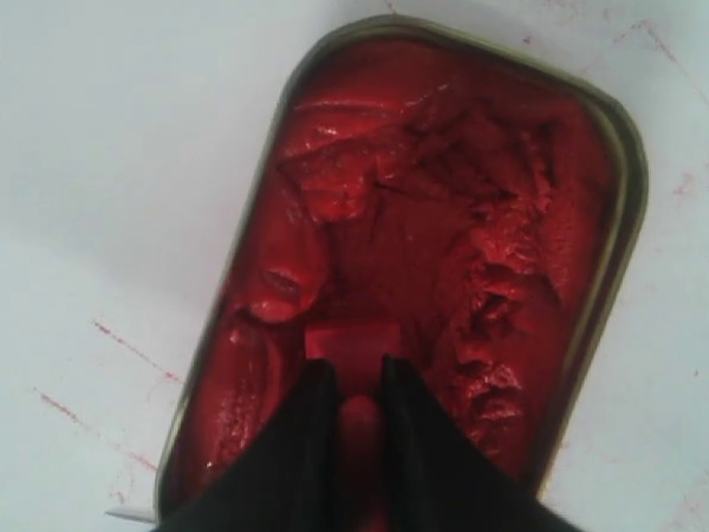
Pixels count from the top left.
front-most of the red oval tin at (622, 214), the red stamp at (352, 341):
the red stamp
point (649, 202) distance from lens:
14 cm
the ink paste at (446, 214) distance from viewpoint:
13 cm
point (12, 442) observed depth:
14 cm
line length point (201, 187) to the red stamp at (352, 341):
5 cm
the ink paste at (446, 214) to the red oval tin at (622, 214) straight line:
4 cm
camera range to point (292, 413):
9 cm
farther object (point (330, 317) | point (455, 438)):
point (330, 317)
